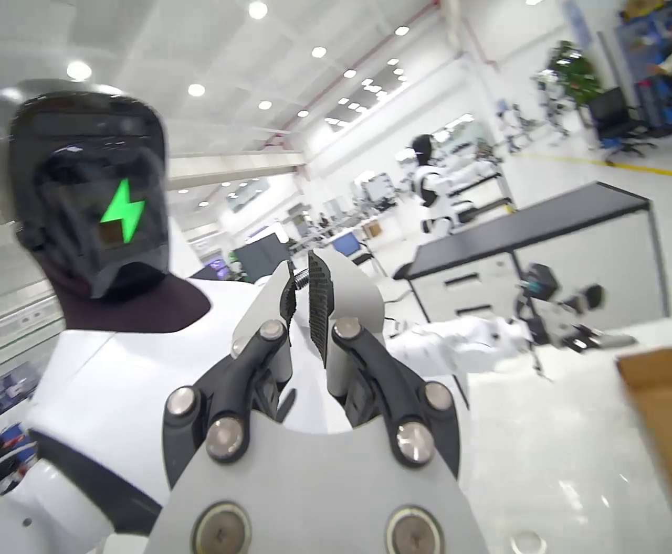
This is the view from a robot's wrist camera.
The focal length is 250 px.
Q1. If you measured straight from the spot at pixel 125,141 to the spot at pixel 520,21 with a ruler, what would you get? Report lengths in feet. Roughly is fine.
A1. 22

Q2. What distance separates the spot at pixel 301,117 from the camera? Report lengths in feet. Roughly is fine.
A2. 21

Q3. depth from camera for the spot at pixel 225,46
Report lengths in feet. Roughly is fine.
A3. 11

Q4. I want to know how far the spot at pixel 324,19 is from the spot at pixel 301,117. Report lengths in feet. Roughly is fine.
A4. 9

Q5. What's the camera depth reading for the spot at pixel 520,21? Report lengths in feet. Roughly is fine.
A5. 12

